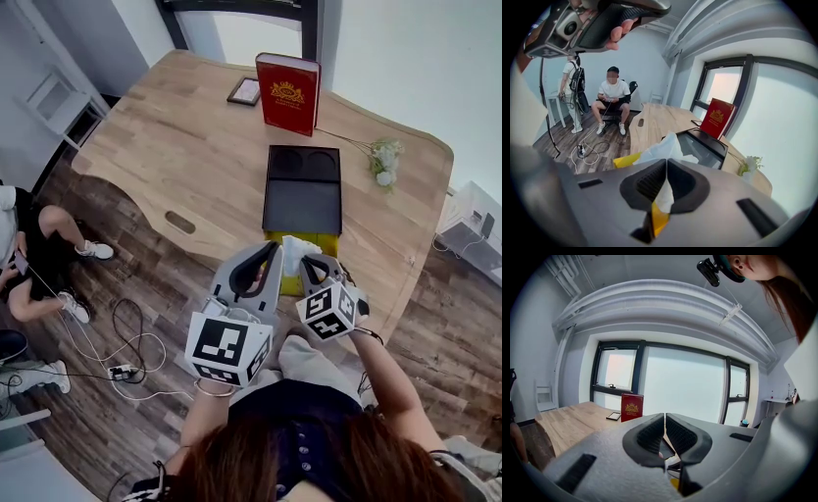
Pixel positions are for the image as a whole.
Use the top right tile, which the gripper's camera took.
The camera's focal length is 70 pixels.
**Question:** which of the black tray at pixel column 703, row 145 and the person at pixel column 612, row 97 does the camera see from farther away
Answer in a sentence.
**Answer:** The person is deeper.

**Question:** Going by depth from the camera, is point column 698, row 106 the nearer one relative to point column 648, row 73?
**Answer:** Yes

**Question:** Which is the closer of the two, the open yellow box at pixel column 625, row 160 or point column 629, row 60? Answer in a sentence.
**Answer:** The nearer one is the open yellow box at pixel column 625, row 160.

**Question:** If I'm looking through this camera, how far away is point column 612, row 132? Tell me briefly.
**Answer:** 1.26 m from the camera.

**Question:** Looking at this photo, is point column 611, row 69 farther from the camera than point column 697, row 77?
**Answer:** No

